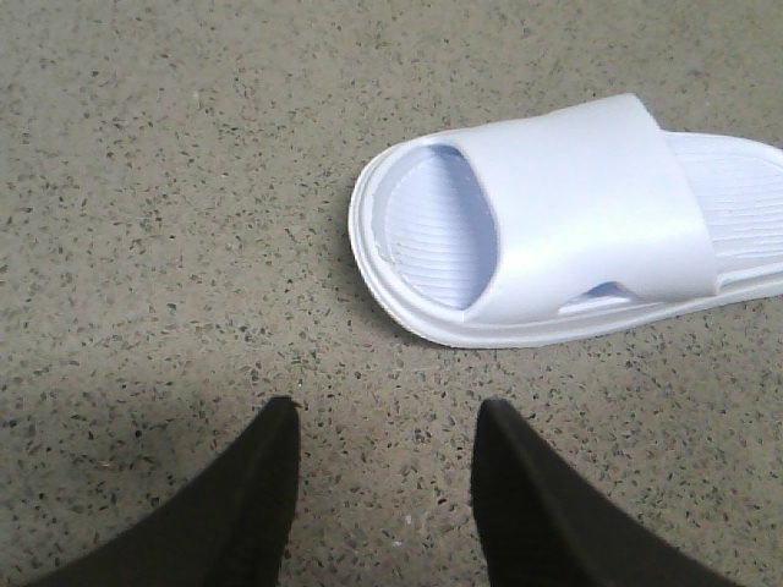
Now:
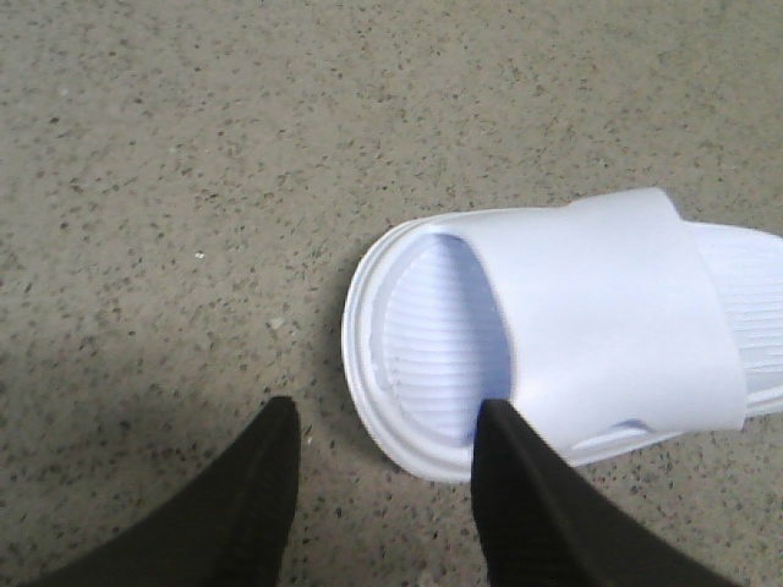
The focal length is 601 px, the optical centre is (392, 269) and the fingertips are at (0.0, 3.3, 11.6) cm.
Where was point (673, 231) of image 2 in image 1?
[647, 133]
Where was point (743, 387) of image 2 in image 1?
[712, 248]
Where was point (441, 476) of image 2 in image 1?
[444, 337]
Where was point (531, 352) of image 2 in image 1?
[514, 228]
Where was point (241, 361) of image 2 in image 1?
[266, 258]
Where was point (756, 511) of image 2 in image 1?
[751, 385]
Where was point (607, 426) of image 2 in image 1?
[588, 288]
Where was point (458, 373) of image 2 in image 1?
[455, 259]
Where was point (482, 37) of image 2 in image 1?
out of view
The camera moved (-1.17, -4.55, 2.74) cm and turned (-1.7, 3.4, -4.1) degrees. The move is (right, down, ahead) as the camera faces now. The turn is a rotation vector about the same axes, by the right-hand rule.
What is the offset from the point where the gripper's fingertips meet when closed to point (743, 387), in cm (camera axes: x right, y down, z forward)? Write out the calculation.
Match in image 1: (712, 248)
Lens distortion: small
Without the rotation = (712, 248) rotated by (1.7, -3.4, 4.1) degrees = (669, 252)
Shift in y = 252 - 387 = -135 px
Pixels from centre = 252 - 269 = -17 px
Depth = (focal length · move down - pixels from centre · move ahead) / shift = (601 · (-4.55) - (-17) · 2.74) / (-135) = (-2734.55 - (-46.58)) / (-135) = -2687.97 / (-135) = 19.9 cm
Right of the camera ≈ 11.5 cm
Down from the camera ≈ 3.8 cm
Offset = (right, down, depth) - fingertips = (11.5, 3.8, 19.9) - (0.0, 3.3, 11.6) = (11.5, 0.5, 8.3) cm
Would the fingertips close on that exact spot? no
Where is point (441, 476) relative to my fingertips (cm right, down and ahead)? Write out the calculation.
Match in image 1: (444, 337)
Lens distortion: small
Without the rotation = (444, 337) rotated by (1.7, -3.4, 4.1) degrees = (404, 321)
Shift in y = 321 - 476 = -155 px
Pixels from centre = 321 - 269 = 52 px
Depth = (focal length · move down - pixels from centre · move ahead) / shift = (601 · (-4.55) - 52 · 2.74) / (-155) = (-2734.55 - 142.48) / (-155) = -2877.03 / (-155) = 18.6 cm
Right of the camera = (x - centre x) · depth / focal length = (441 - 392) · 18.6 / 601 = 1.5 cm
Down from the camera = (y - centre y) · depth / focal length = (476 - 269) · 18.6 / 601 = 6.4 cm
Offset = (right, down, depth) - fingertips = (1.5, 6.4, 18.6) - (0.0, 3.3, 11.6) = (1.5, 3.1, 7.0) cm
Would the fingertips close on that exact spot? no
